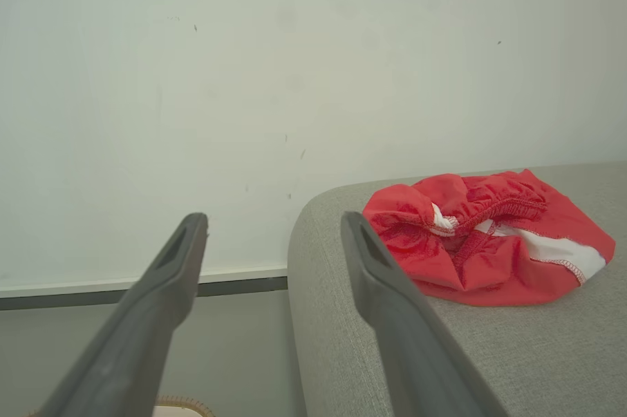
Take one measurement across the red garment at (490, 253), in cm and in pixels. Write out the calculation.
True size ~ 12.3 cm
Endpoints: (486, 176), (493, 305)
Size in pixels = sqrt((493 - 486)**2 + (305 - 176)**2) = 129 px
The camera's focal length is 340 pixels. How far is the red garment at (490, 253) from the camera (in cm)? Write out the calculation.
Depth = focal length * true size / size in pixels = 340 * 12.3 / 129 = 32.4 cm
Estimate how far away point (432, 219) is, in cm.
30.7
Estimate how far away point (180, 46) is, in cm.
59.0
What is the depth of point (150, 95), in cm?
62.2
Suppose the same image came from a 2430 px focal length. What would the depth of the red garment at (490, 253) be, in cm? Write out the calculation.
Depth = focal length * true size / size in pixels = 2430 * 12.3 / 129 = 231.7 cm
